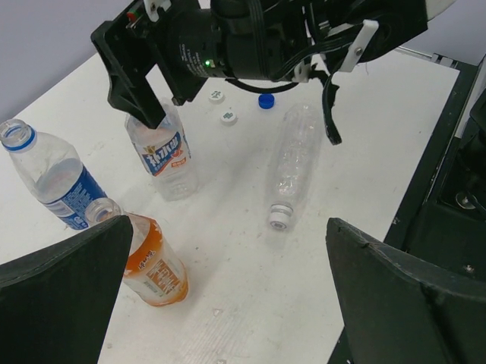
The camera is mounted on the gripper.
Input: If the camera's near clipping plane were pushed steadily outward, which of the orange bottle seen at (154, 269) or the plain bottle seen at (293, 162) would get clipped first? Answer in JSON.
Output: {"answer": "the orange bottle"}
Input: To correct an aim that landed on the blue-white label seen at (67, 208) when the plain bottle seen at (293, 162) was the target, which way in the image should it move, right or left? Answer in JSON.
Output: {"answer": "right"}
Input: After a quarter turn clockwise of the image, which of the plain bottle seen at (293, 162) or the white cap seen at (279, 219) lies closer to the right edge? Answer in JSON.
Output: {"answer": "the plain bottle"}
Input: Which direction should a lid resting on the blue-white label seen at (67, 208) be shifted in the image to cover the white cap seen at (279, 219) instead, left or right? Answer in JSON.
Output: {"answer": "right"}
Input: Which way, right or left, would I slide the gripper in a photo edit to move it away from the orange bottle seen at (154, 269)? Answer in JSON.
Output: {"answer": "right"}
Input: If the wrist turned the camera away from the orange bottle seen at (154, 269), would it be turning left or right? Answer in JSON.
Output: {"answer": "right"}
